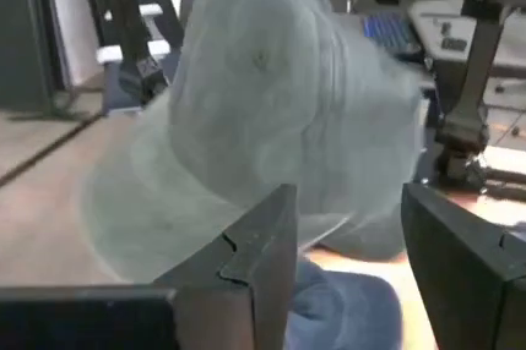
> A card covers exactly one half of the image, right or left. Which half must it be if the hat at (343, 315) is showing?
left
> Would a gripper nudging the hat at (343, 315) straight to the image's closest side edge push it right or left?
right
